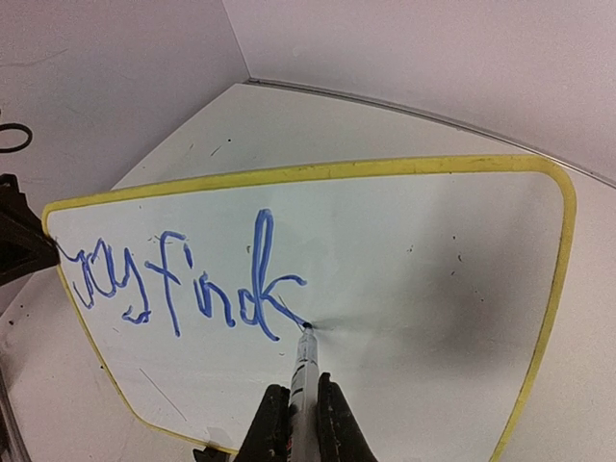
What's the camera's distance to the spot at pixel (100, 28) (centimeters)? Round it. 41 centimeters
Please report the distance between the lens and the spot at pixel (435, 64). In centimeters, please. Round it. 41 centimeters
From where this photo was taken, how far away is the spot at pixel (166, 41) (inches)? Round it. 20 inches
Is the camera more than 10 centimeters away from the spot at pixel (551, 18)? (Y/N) Y
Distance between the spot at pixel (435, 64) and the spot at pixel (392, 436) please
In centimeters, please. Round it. 46 centimeters
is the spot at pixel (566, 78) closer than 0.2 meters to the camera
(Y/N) N
